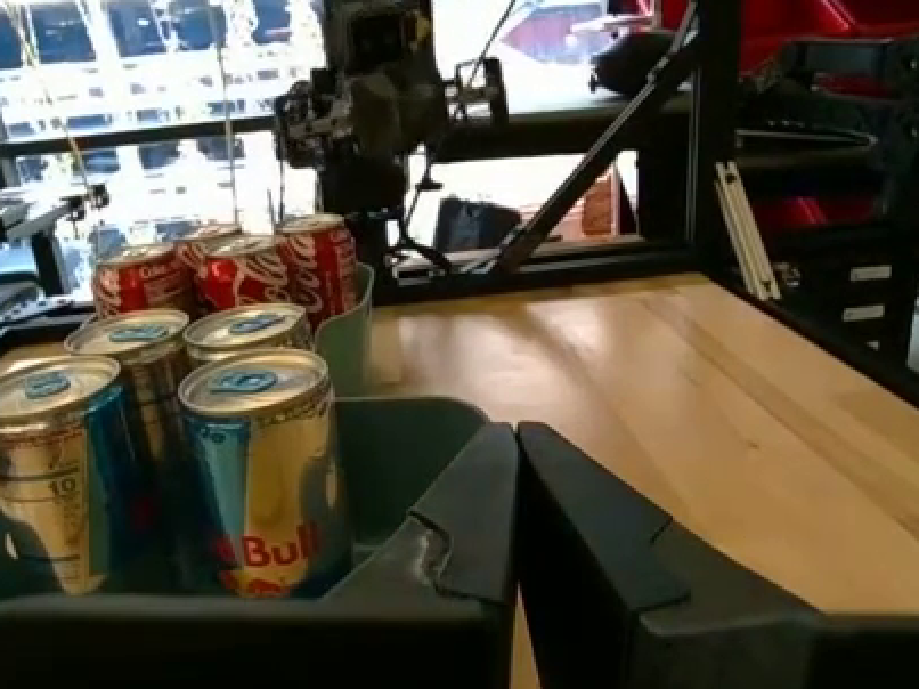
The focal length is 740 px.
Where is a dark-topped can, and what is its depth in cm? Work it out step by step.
Position in the image: (263, 325)
Endpoints: (188, 342), (307, 322)
Size in pixels = √((307 - 188)² + (342 - 322)²) = 121 px
Physical size ≈ 5.0 cm
Depth = focal length × physical size / size in pixels = 740 × 5.0 / 121 = 30.6 cm
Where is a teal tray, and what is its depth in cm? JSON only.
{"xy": [404, 436], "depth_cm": 37.4}
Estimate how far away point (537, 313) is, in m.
0.736
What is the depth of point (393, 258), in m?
0.855
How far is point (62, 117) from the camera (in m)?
3.396
